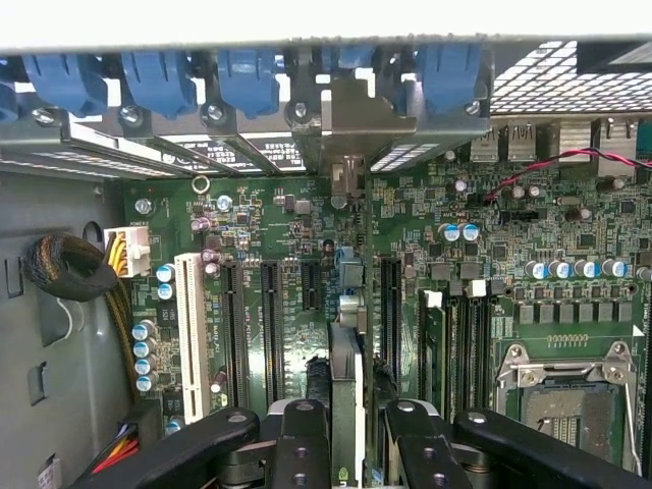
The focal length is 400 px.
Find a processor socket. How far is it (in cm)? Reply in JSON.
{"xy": [566, 397], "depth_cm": 21.4}
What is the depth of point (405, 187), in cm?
20.5
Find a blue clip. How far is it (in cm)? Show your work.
Position in the image: (245, 76)
Edge pixels: (219, 84), (276, 81)
Apparent span = sqrt((276 - 219)**2 + (84 - 81)**2) = 57 px
Real span ~ 1.2 cm
Depth = focal length * real span / apparent span = 400 * 1.2 / 57 = 8.4 cm
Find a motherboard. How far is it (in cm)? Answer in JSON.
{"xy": [254, 214], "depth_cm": 20.5}
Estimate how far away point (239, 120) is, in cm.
9.5
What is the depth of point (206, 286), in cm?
20.7
